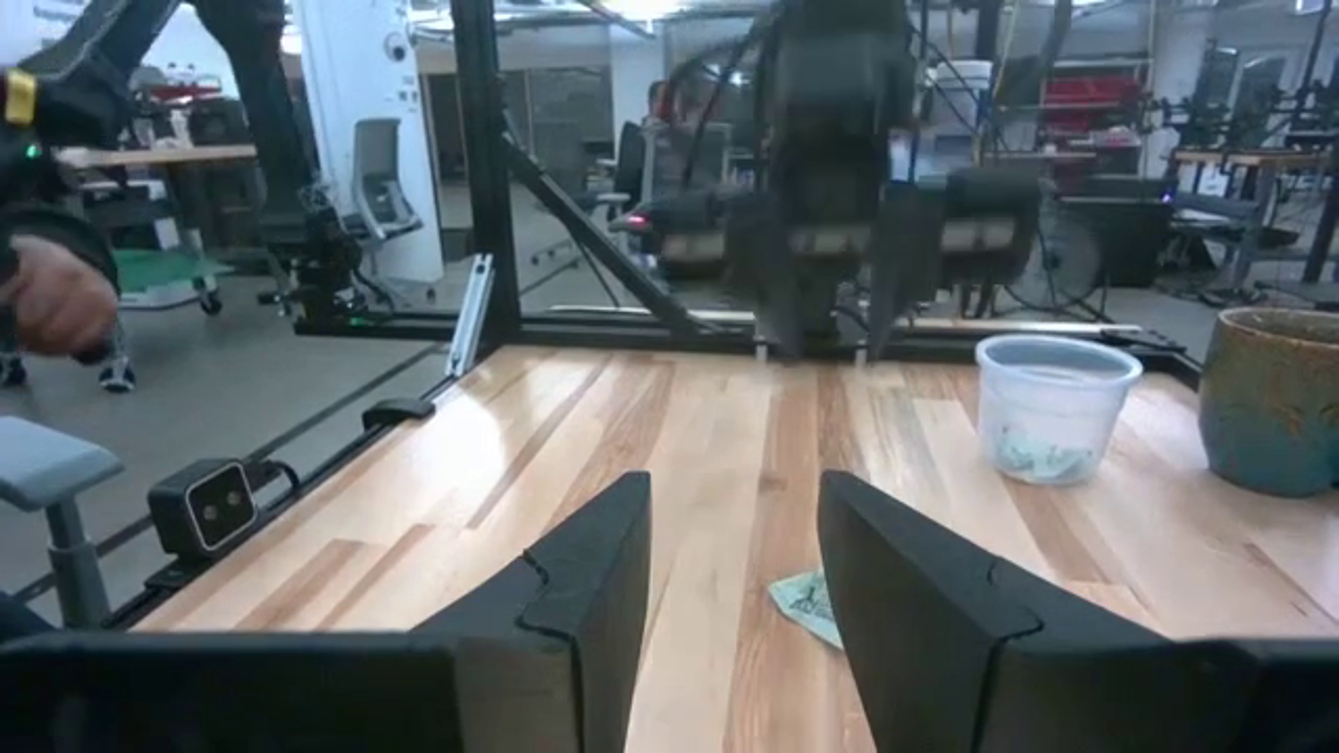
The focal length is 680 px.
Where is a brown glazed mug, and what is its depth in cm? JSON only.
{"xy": [1271, 364], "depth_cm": 44.7}
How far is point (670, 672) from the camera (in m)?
0.33
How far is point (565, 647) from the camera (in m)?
0.06
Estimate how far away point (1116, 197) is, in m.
3.44
